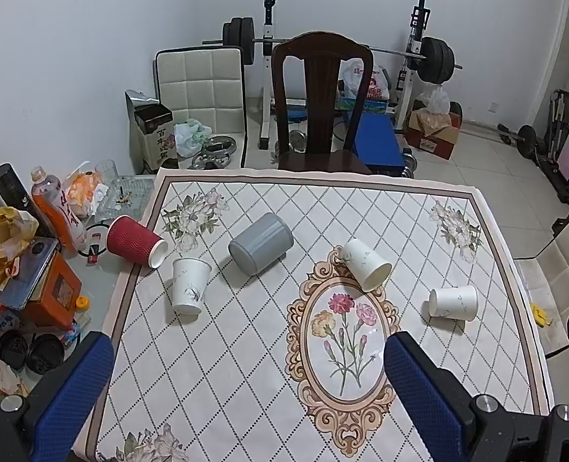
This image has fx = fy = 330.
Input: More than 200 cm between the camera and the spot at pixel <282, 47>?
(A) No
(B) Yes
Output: A
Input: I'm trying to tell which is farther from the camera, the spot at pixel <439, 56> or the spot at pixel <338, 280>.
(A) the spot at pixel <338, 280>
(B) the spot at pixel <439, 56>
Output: B
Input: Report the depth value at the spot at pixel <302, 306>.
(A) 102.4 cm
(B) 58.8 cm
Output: B
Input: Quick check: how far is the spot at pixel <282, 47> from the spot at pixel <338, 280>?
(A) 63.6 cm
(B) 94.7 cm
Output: B
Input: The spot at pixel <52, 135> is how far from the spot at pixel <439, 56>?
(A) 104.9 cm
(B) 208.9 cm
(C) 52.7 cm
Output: B
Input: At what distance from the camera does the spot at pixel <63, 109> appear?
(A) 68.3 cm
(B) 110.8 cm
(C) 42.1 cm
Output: A
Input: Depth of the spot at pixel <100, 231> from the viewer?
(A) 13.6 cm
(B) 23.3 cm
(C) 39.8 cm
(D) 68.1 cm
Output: D
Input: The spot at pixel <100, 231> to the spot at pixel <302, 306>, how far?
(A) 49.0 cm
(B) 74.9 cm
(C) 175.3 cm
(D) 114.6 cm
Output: A
